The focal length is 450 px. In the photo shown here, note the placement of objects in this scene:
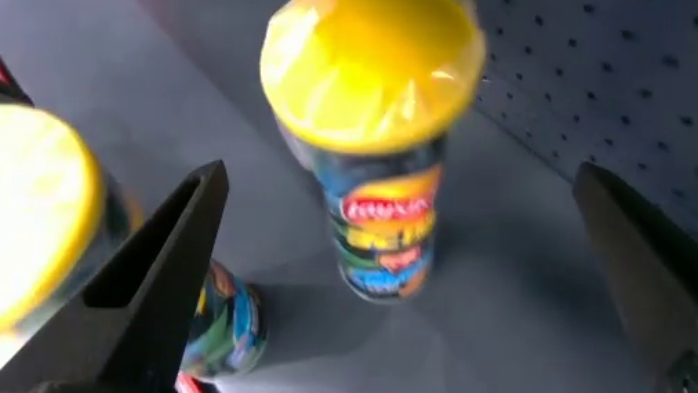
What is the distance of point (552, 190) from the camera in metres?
0.336

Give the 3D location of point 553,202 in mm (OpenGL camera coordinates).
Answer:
(152, -4, -333)

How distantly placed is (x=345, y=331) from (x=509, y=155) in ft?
0.601

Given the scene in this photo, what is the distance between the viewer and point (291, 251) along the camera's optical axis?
1.091ft

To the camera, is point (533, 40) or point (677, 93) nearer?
point (677, 93)

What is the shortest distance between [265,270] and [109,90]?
23.5 centimetres

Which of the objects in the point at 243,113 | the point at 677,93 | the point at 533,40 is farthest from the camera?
the point at 243,113

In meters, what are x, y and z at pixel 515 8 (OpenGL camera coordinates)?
(0.105, 0.118, -0.282)

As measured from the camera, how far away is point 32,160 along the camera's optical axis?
0.125 metres

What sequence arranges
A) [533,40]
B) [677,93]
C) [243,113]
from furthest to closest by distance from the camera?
1. [243,113]
2. [533,40]
3. [677,93]

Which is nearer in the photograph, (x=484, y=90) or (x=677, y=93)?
(x=677, y=93)

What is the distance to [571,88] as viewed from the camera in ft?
0.933

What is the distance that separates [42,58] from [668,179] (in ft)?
1.740

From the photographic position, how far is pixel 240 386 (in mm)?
293

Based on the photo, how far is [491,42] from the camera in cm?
31.8

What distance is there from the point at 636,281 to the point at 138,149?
1.243 feet

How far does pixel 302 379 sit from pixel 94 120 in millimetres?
287

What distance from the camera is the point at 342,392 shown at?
286 millimetres

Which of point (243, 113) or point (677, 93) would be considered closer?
point (677, 93)

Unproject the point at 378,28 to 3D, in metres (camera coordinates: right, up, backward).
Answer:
(0.008, 0.046, -0.122)

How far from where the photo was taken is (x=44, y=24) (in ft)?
1.523

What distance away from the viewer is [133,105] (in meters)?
0.408
